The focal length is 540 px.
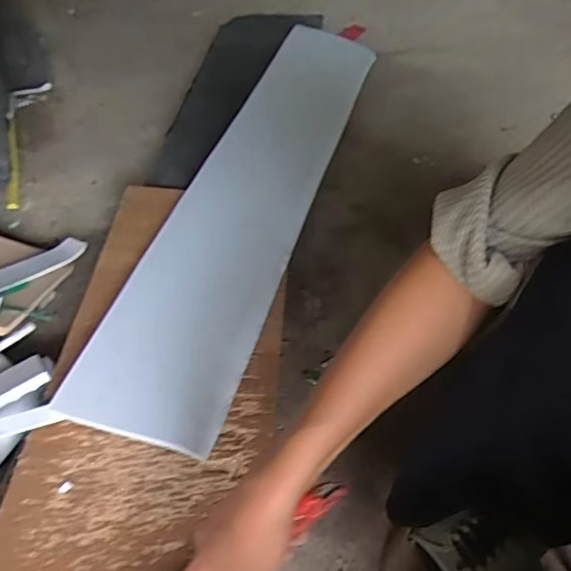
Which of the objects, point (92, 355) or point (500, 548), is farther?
point (92, 355)

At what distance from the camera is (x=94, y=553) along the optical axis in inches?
17.51

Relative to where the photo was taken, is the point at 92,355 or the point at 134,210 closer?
the point at 92,355

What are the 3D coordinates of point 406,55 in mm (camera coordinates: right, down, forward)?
(293, -555, 1310)

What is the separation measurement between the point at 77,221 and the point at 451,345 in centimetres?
64.1

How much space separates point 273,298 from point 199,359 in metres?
0.117

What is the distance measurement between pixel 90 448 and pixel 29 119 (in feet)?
2.220

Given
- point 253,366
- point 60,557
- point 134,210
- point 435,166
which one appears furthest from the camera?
point 435,166

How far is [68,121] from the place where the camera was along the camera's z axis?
3.150 ft

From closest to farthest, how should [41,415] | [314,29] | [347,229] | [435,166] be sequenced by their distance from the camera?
1. [41,415]
2. [347,229]
3. [435,166]
4. [314,29]

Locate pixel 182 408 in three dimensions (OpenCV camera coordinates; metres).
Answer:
(-0.099, 0.120, 0.522)

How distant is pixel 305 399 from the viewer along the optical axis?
62.6cm

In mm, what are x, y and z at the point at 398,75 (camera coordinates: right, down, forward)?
(252, -464, 1203)

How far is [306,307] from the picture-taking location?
719mm

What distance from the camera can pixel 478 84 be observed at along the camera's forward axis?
48.24 inches

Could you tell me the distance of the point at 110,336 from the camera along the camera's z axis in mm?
538

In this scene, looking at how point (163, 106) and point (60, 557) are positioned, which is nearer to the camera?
point (60, 557)

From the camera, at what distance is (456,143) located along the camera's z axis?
105.2 cm

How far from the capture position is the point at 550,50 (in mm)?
1524

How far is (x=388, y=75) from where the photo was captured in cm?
119.1

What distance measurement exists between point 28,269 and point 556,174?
1.891ft

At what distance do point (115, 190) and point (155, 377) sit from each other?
0.420m

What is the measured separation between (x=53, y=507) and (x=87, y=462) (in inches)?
1.79
